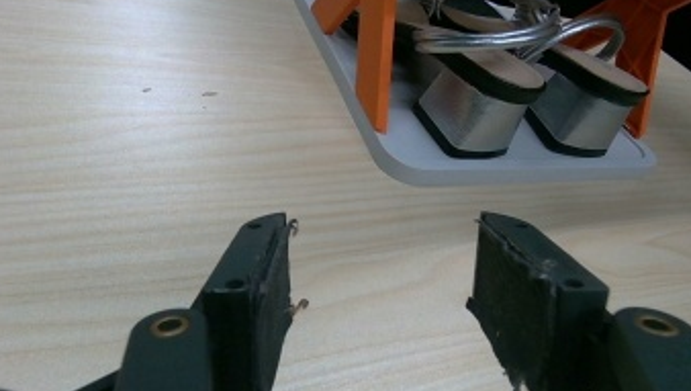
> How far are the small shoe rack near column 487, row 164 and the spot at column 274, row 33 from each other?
17.9 cm
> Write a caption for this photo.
A robot gripper reaches over a wooden surface toward a pair of heeled shoes on a grey and orange stand.
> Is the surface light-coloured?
Yes, it's a pale surface with a wood grain.
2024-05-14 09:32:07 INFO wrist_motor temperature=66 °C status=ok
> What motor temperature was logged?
66 °C
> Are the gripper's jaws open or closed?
Open
